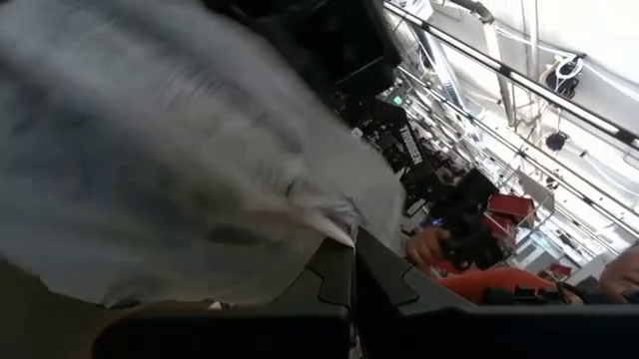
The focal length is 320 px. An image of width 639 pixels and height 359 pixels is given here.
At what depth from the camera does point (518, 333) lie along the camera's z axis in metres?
0.04

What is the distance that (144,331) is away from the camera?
0.114ft

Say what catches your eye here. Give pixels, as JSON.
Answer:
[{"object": "grey bag", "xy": [334, 231]}]

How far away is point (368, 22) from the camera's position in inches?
7.13

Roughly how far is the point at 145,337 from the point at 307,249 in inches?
2.80

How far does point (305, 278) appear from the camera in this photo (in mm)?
67

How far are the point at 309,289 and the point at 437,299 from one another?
0.02 metres

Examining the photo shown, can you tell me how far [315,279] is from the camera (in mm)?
67

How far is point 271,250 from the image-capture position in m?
0.10

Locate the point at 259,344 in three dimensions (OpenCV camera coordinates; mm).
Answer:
(-7, 18, 36)

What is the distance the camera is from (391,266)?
0.07m

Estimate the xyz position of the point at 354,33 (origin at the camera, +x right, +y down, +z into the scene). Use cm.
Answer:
(1.9, -8.5, 18.3)

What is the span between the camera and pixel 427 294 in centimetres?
6.1

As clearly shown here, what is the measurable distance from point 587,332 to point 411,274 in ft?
0.12
